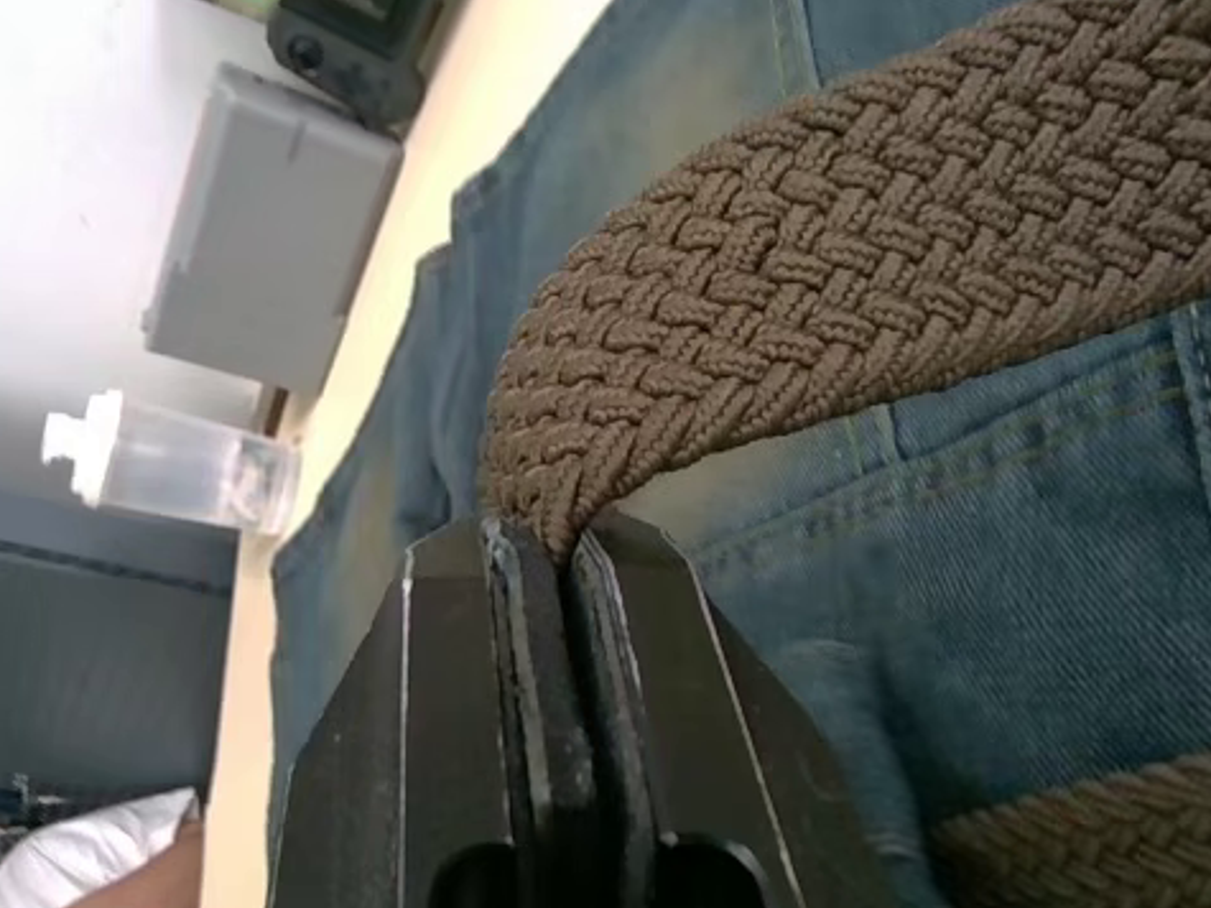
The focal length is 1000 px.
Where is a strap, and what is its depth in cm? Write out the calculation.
Position in the image: (1074, 169)
Edge pixels: (842, 86), (959, 377)
Size in the image = √((959 - 842)² + (377 - 86)²) = 314 px
Actual size ≈ 2.6 cm
Distance from the camera = focal length · actual size / size in the image = 1000 · 2.6 / 314 = 8.3 cm
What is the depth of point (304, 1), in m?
0.571
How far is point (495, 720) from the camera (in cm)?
6.3
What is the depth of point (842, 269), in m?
0.079
